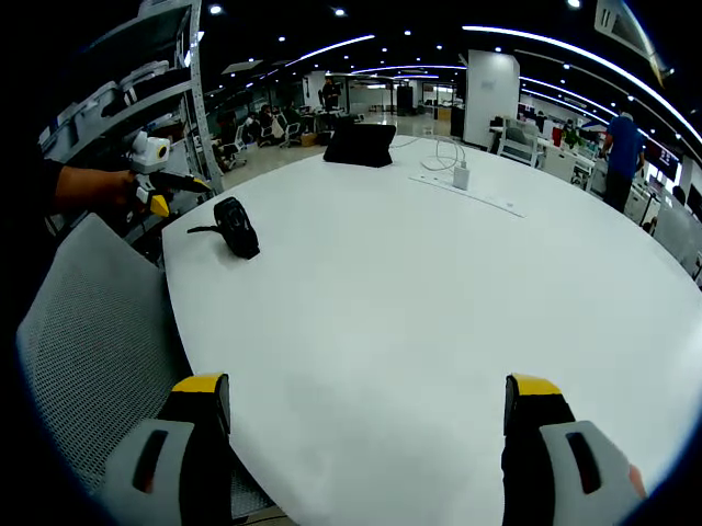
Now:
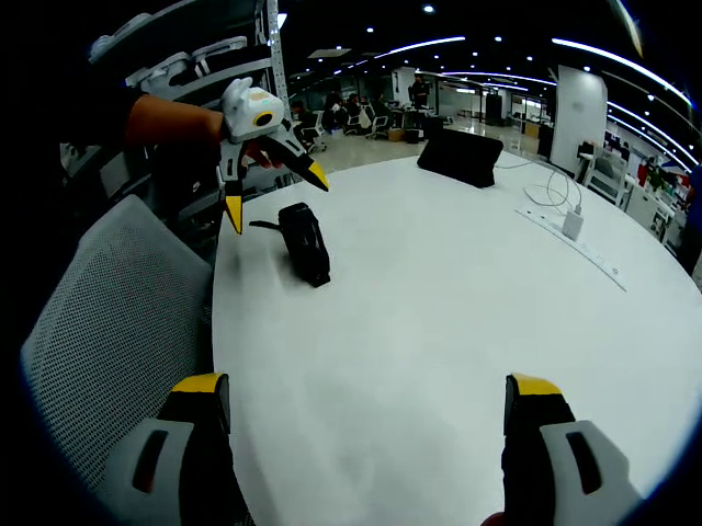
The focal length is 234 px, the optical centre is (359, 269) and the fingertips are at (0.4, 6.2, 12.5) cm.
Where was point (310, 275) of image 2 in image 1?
[244, 250]
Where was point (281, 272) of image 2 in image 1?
[221, 257]
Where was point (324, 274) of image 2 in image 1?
[254, 247]
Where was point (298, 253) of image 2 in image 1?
[232, 236]
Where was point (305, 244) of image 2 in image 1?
[237, 225]
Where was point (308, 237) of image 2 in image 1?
[239, 219]
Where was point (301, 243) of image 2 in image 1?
[233, 225]
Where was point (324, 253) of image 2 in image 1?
[252, 231]
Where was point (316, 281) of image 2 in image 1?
[249, 253]
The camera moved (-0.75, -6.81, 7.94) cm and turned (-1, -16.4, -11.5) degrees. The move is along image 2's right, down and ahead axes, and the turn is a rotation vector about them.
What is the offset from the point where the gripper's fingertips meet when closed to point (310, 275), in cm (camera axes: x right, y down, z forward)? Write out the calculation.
In image 1: (244, 250)
Lens distortion: too large to triangulate
Depth by eye ≈ 28.6 cm
Right of the camera = (x − centre x) × depth / focal length = (310 − 359) × 28.6 / 234 = -6.0 cm
Down from the camera = (y − centre y) × depth / focal length = (275 − 269) × 28.6 / 234 = 0.7 cm
From the fingertips = (right, down, depth) − fingertips = (-6.0, 0.7, 28.6) − (0.4, 6.2, 12.5) = (-6.4, -5.5, 16.1) cm
Between the fingers? no
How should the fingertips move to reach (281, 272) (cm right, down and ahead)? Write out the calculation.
In image 1: (221, 257)
Lens distortion: too large to triangulate
Depth by eye ≈ 32.3 cm
Right of the camera ≈ -11.3 cm
Down from the camera ≈ 0.5 cm
From the fingertips = (right, down, depth) − fingertips = (-11.3, 0.5, 32.3) − (0.4, 6.2, 12.5) = (-11.7, -5.7, 19.8) cm
Between the fingers? no
